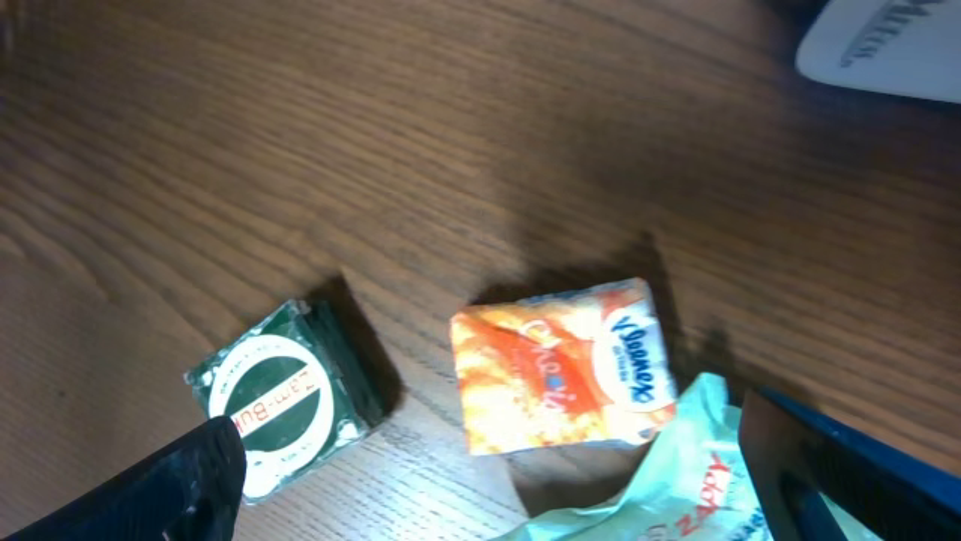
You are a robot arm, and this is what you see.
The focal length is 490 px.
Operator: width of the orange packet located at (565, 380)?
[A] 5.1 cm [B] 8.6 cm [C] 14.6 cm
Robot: [A] 5.1 cm
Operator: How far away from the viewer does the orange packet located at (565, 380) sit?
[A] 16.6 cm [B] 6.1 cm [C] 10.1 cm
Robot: [A] 16.6 cm
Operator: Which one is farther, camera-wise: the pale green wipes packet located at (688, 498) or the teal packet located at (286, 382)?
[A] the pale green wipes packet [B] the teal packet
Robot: [B] the teal packet
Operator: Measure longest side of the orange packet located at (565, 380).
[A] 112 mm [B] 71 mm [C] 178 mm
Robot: [B] 71 mm
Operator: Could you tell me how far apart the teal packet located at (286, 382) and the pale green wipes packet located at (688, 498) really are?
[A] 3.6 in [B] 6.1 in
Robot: [B] 6.1 in
